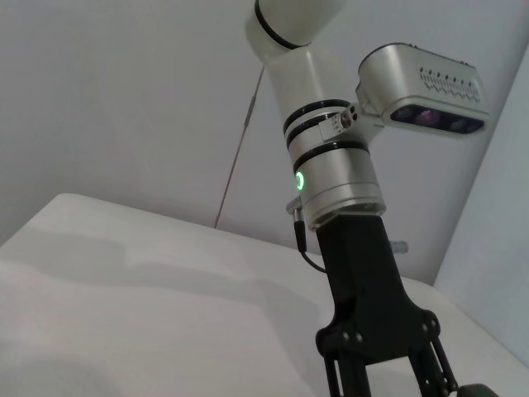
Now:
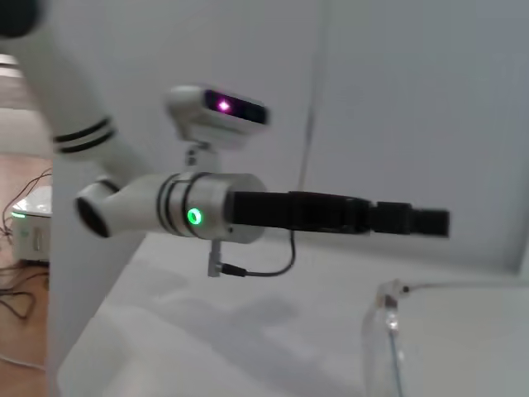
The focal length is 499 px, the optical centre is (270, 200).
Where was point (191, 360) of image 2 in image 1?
[91, 329]
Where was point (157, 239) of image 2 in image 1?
[63, 207]
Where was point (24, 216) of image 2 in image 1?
out of view
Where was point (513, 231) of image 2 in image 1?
[432, 245]
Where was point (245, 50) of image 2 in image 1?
[191, 17]
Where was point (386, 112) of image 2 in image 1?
hidden
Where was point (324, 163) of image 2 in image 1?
[259, 152]
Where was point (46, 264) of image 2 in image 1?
out of view
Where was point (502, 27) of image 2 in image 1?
[445, 42]
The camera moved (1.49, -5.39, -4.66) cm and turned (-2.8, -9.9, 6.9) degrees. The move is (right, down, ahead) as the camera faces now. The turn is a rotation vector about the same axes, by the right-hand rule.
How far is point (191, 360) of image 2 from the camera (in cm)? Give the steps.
Match in image 1: (91, 329)
Lens distortion: small
Corrected for the turn = (91, 329) rotated by (2.8, 9.9, -6.9) degrees = (199, 313)
Parallax in y = 313 - 360 = -47 px
Pixels from centre = 313 - 200 = 113 px
Depth = (focal length · move down - pixels from centre · move ahead) / parallax = (499 · (-5.39) - 113 · (-4.66)) / (-47) = (-2689.61 - (-526.58)) / (-47) = -2163.03 / (-47) = 46.0 cm
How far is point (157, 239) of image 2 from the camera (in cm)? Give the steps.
Match in image 1: (63, 207)
Lens distortion: small
Corrected for the turn = (63, 207) rotated by (2.8, 9.9, -6.9) degrees = (159, 201)
Parallax in y = 201 - 239 = -38 px
Pixels from centre = 201 - 200 = 1 px
Depth = (focal length · move down - pixels from centre · move ahead) / parallax = (499 · (-5.39) - 1 · (-4.66)) / (-38) = (-2689.61 - (-4.66)) / (-38) = -2684.95 / (-38) = 70.7 cm
